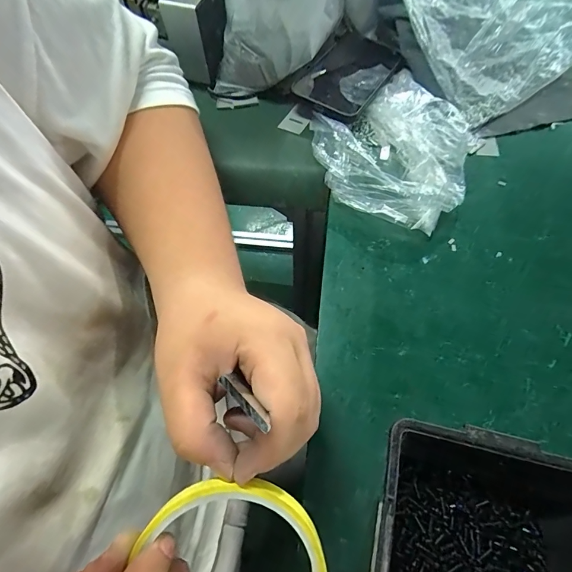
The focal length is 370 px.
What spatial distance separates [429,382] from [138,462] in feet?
0.698

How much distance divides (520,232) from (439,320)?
11.6 centimetres

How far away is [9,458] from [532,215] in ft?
1.361

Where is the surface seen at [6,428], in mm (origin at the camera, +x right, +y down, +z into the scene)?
(-141, 72, 185)

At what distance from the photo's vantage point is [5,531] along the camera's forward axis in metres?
0.179

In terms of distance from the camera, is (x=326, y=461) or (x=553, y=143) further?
(x=553, y=143)

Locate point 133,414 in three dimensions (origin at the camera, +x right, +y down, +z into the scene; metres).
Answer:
(-0.106, 0.089, 0.255)

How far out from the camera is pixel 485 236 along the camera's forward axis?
31.6 centimetres

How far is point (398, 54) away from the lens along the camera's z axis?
414 mm

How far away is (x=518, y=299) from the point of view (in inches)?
11.44

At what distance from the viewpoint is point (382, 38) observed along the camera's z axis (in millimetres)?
428

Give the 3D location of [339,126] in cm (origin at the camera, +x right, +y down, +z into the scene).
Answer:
(4.9, -14.7, 33.7)

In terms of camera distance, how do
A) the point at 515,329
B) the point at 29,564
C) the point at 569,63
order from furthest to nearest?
the point at 569,63 → the point at 515,329 → the point at 29,564

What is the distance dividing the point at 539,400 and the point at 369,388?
11.8 centimetres

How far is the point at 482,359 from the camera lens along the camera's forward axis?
0.271 metres

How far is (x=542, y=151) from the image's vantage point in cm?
36.4

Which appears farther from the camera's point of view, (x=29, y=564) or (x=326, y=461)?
(x=326, y=461)

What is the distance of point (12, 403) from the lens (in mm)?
182

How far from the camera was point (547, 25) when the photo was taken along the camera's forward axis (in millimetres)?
426

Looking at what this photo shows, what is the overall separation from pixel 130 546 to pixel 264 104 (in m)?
0.389

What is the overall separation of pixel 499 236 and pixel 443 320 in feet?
0.318

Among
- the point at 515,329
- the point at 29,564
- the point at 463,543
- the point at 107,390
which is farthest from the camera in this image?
the point at 515,329

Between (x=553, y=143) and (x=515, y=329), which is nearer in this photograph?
(x=515, y=329)
